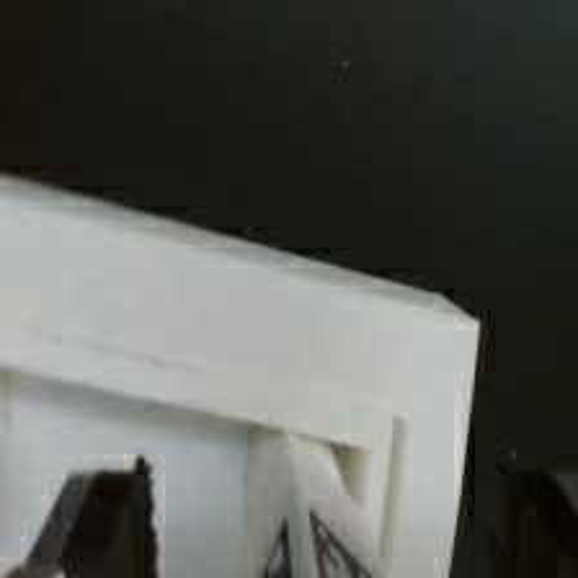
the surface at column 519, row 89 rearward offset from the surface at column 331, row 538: 5.2 centimetres.
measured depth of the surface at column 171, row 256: 11.2 centimetres.
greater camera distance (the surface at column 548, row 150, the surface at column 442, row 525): The surface at column 548, row 150.
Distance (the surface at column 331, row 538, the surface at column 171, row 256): 5.9 centimetres.
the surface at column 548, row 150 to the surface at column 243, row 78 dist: 11.3 centimetres.
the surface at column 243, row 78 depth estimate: 13.7 centimetres.
